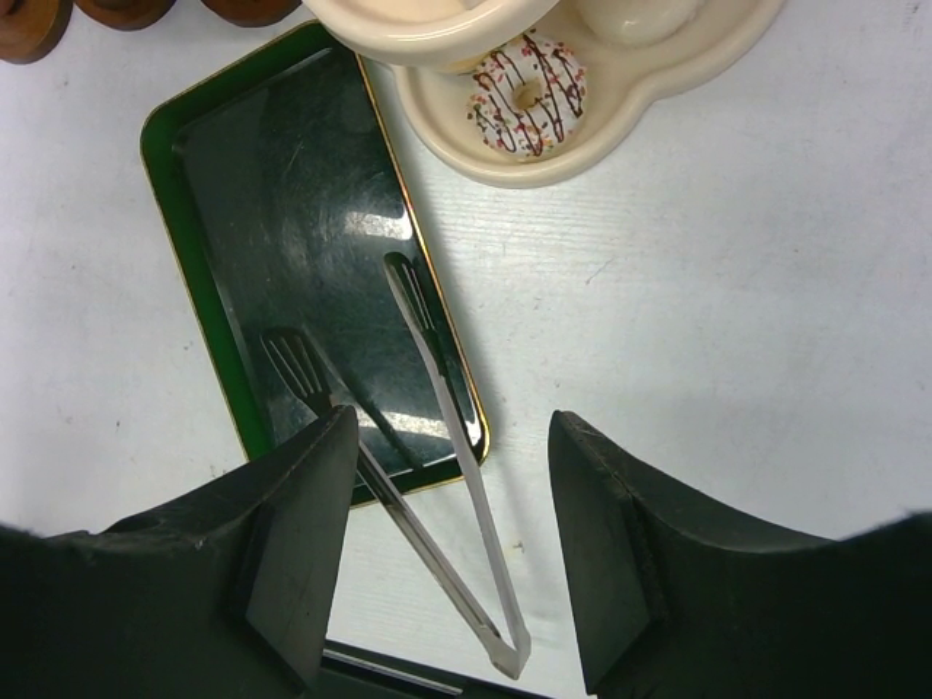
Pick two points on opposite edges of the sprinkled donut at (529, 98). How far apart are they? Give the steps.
Physical span ≈ 6.8 cm
Edge pixels: (484, 140), (572, 53)
Span in pixels = √((572 - 484)² + (140 - 53)²) = 124 px
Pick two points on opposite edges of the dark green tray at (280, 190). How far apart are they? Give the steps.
Physical span ≈ 28.0 cm
Edge pixels: (236, 63), (368, 446)
Span in pixels = √((368 - 236)² + (446 - 63)²) = 405 px
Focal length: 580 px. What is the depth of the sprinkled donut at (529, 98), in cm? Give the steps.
Distance = focal length · physical span / span in pixels = 580 · 6.8 / 124 = 31.8 cm
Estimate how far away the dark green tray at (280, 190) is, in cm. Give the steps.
Distance = focal length · physical span / span in pixels = 580 · 28.0 / 405 = 40.1 cm
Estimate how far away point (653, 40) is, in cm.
32.1
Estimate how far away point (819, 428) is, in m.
0.334
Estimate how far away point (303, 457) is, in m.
0.103
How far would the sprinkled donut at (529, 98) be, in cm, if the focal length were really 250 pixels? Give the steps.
Distance = focal length · physical span / span in pixels = 250 · 6.8 / 124 = 13.7 cm
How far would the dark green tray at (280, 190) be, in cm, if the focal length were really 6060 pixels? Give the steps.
Distance = focal length · physical span / span in pixels = 6060 · 28.0 / 405 = 419.0 cm
